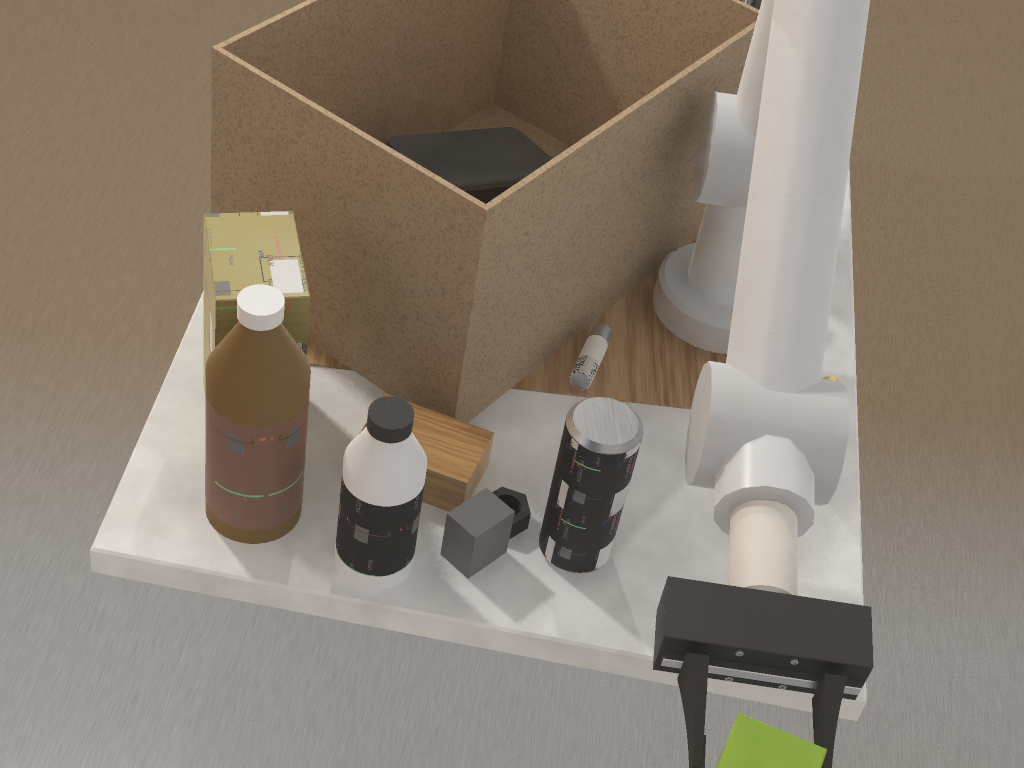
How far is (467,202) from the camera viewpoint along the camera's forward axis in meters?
1.083

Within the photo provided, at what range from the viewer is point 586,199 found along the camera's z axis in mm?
1201

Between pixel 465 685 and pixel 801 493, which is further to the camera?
pixel 465 685

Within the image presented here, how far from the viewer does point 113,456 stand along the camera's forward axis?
2395 mm

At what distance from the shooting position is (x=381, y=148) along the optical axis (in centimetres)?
111.0

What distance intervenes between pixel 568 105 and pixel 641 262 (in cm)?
21.1

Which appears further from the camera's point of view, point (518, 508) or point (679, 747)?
point (679, 747)

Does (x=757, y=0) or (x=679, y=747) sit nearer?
(x=757, y=0)

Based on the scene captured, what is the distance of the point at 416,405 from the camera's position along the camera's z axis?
1.198m

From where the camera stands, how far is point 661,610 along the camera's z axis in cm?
100.4

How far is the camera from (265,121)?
117.5 centimetres

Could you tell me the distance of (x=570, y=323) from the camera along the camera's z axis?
130.5 cm

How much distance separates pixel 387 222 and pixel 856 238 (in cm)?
204.2

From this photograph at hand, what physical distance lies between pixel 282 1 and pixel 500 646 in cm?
250.5

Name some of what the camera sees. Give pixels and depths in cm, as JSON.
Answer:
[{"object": "bottle", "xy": [256, 423], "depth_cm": 104.4}, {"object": "block", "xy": [477, 532], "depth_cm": 110.5}]

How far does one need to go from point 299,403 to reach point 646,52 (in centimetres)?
53.3

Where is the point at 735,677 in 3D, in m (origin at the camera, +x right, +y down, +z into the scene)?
(0.140, 0.184, 0.999)

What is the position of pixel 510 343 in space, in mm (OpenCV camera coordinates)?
(-1, -31, 1226)
